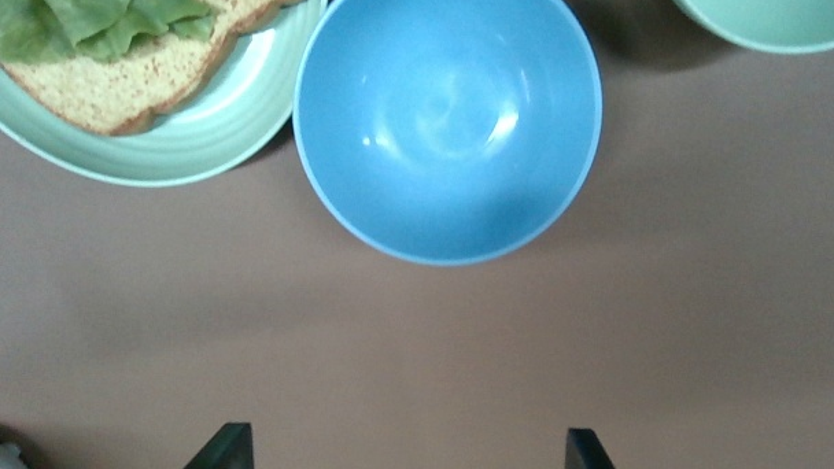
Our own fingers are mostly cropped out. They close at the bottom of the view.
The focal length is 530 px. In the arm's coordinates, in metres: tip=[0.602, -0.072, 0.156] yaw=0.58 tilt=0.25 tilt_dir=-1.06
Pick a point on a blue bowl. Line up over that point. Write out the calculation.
Blue bowl: pixel (446, 106)
Spot straight below the gripper: (429, 270)
Offset right in the image ≈ 0.012 m
Offset up in the image ≈ 0.095 m
Image right, in the arm's axes = (cos(yaw), sin(yaw)) = (cos(0.58), sin(0.58)) = (0.836, 0.548)
Image up, in the arm's axes = (-sin(yaw), cos(yaw)) = (-0.548, 0.836)
Move = offset right · image right + offset up · image up = 0.012 · (0.836, 0.548) + 0.095 · (-0.548, 0.836) = (-0.042, 0.086) m
Goal = tip + move = (0.602, -0.072) + (-0.042, 0.086) = (0.560, 0.014) m
Length of the move = √((-0.042)² + 0.086²) = 0.096 m
Lined up before moving (within 0.02 m)? 0.096 ≥ 0.02, so no
